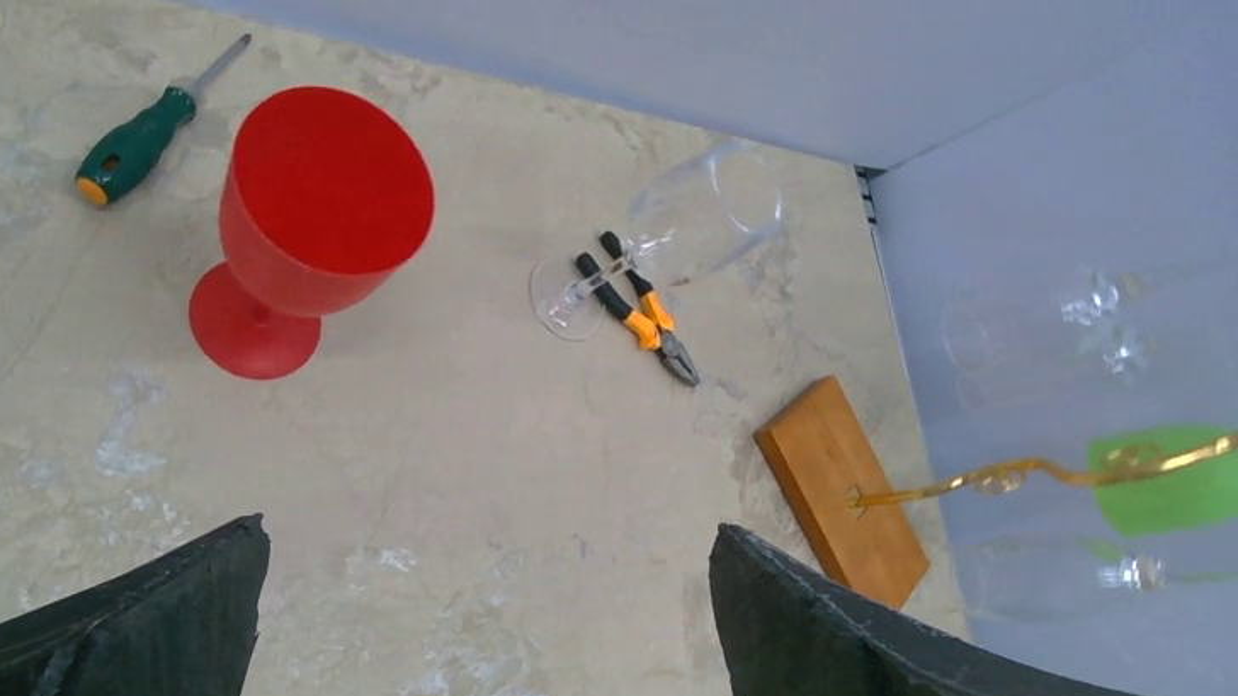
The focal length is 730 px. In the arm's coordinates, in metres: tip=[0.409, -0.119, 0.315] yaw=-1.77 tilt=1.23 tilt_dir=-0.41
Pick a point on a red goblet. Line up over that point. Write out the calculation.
Red goblet: pixel (329, 199)
Spot straight below the gripper: (229, 616)
Offset right in the image ≈ -0.011 m (measured parallel to the ground, though from here the point appears right of the landing spot)
Offset up in the image ≈ 0.150 m
Image right, in the arm's axes = (cos(yaw), sin(yaw)) = (cos(-1.77), sin(-1.77)) = (-0.198, -0.980)
Image up, in the arm's axes = (-sin(yaw), cos(yaw)) = (0.980, -0.198)
Move = offset right · image right + offset up · image up = -0.011 · (-0.198, -0.980) + 0.150 · (0.980, -0.198) = (0.149, -0.019) m
Target = tip + move = (0.409, -0.119) + (0.149, -0.019) = (0.558, -0.138) m
Distance to move = √(0.149² + (-0.019)²) = 0.150 m
Lined up to begin with (within 0.02 m)? 0.150 ≥ 0.02, so no
